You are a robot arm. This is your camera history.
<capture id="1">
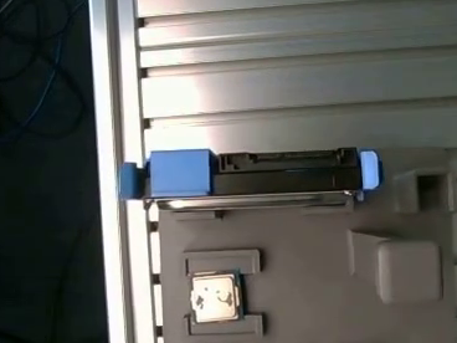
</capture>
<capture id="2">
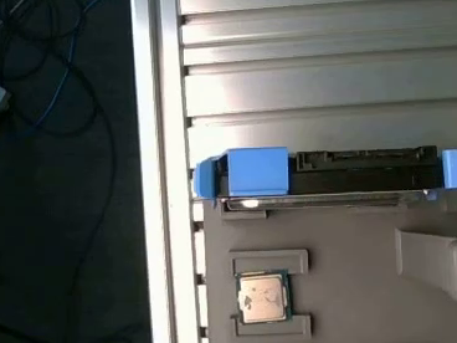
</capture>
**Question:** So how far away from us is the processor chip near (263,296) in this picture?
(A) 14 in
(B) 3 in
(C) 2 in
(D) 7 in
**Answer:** (A) 14 in

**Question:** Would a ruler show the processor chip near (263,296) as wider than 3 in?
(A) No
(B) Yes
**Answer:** (A) No

